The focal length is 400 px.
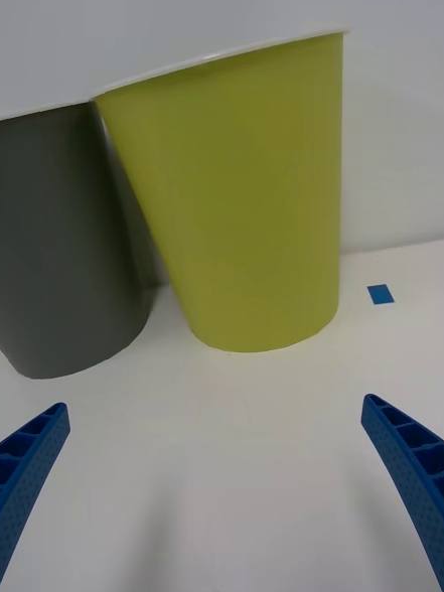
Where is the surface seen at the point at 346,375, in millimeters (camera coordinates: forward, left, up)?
(305, -96, -61)

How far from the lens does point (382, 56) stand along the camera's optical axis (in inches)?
14.94

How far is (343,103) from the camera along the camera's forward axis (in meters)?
0.402

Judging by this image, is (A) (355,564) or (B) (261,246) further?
(B) (261,246)

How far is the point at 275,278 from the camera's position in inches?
12.46

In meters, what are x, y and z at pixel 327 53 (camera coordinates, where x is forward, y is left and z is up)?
(0.253, -0.068, 0.156)

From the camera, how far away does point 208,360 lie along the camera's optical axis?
0.358m

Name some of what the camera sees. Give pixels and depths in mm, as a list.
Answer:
- light green bin (249, 195): 277 mm
- gray bin (57, 256): 330 mm

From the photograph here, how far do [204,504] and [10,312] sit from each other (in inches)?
9.23

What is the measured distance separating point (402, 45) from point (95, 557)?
1.579 ft

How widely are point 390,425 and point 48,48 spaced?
0.444m

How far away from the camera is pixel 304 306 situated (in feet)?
1.111

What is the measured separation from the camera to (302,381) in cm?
30.9

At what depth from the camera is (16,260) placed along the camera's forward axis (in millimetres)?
318

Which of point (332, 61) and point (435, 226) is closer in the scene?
point (332, 61)

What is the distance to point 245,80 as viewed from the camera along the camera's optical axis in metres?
0.235

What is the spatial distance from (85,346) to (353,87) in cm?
36.9
